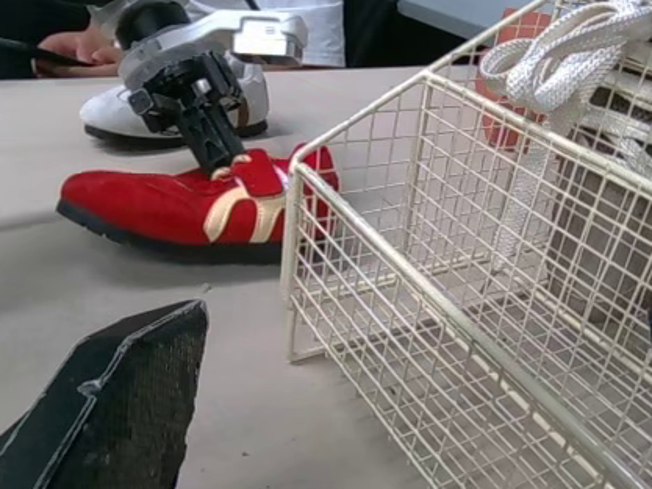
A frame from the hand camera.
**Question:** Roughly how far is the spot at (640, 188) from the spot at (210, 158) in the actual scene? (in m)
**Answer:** The distance is about 0.262 metres.

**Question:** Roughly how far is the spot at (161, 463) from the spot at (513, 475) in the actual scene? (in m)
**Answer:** The distance is about 0.212 metres.

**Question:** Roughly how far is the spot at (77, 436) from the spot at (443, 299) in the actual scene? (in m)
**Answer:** The distance is about 0.131 metres.

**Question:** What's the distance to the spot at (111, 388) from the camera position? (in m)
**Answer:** Somewhere near 0.070 metres.

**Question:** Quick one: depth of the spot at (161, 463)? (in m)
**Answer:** It's about 0.082 metres away.

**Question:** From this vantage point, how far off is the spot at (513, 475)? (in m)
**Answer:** 0.254 metres from the camera.

